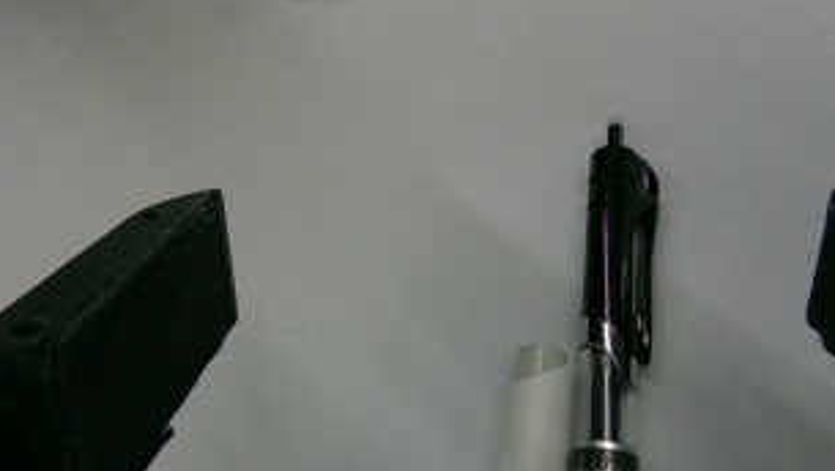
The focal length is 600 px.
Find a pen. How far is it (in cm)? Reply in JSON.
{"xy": [625, 182], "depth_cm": 14.0}
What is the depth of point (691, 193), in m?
0.143
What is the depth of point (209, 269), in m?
0.082
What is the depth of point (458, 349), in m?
0.133
